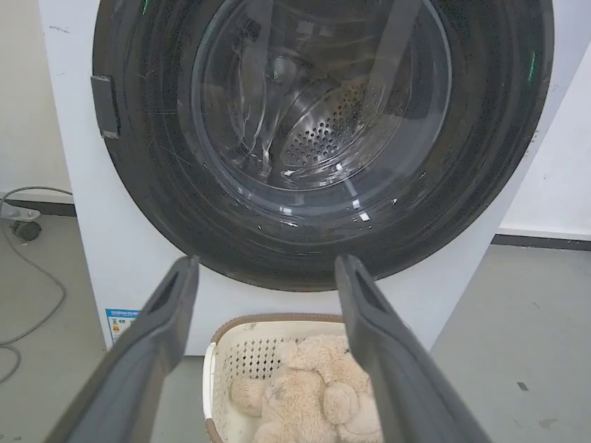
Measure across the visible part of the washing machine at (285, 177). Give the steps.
True size ~ 61.6 cm
Opposite edges: (70, 177), (522, 177)
Size in the image = 522 - 70 = 452 px
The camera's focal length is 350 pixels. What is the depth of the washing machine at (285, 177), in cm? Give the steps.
Distance = focal length * true size / size in the image = 350 * 61.6 / 452 = 47.7 cm
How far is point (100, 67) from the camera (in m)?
0.352
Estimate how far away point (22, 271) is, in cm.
85.8
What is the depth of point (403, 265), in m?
0.513
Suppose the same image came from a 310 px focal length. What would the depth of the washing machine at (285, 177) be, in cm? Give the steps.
Distance = focal length * true size / size in the image = 310 * 61.6 / 452 = 42.2 cm
